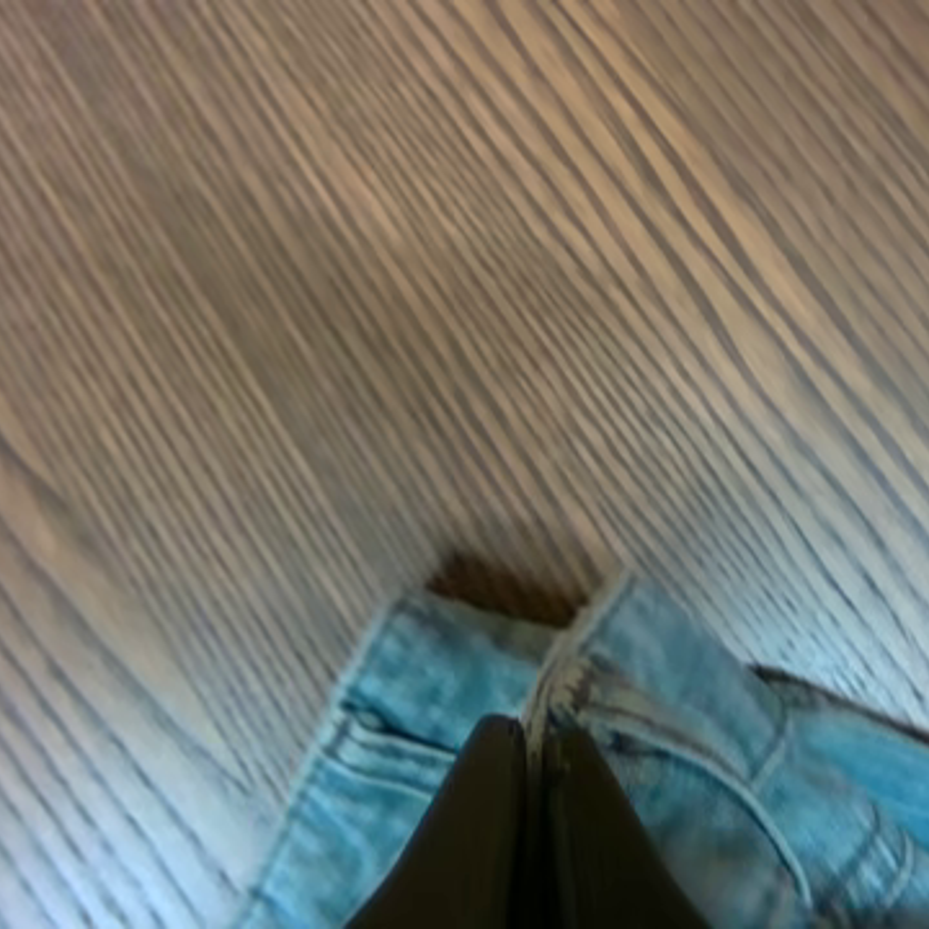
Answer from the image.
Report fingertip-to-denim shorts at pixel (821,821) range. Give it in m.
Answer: 0.107 m
